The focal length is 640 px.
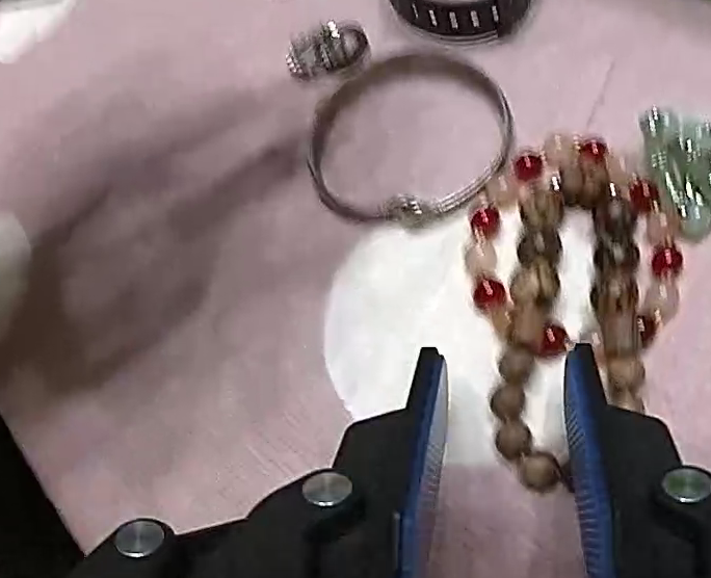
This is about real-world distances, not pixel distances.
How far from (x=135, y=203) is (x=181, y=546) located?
149mm

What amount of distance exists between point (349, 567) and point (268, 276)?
10.9cm

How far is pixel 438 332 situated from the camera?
5.99 inches

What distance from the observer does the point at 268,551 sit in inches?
2.98

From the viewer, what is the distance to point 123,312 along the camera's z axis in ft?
0.616

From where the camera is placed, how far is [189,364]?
0.562 feet

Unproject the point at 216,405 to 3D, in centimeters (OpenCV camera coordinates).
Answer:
(-3.7, 3.0, 16.3)

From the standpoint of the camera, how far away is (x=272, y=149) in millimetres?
199

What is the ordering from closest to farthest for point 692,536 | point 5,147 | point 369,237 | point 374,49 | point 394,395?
point 692,536, point 394,395, point 369,237, point 374,49, point 5,147

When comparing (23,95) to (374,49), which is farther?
(23,95)

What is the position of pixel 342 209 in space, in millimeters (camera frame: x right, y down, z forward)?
(-4, -22, 177)

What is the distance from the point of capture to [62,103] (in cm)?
25.7

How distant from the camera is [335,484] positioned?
8.7 cm

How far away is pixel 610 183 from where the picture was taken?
148mm

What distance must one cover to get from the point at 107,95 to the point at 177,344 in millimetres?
129

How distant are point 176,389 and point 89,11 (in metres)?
0.228

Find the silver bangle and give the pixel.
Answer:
[411,148]

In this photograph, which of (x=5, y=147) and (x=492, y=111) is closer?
(x=492, y=111)
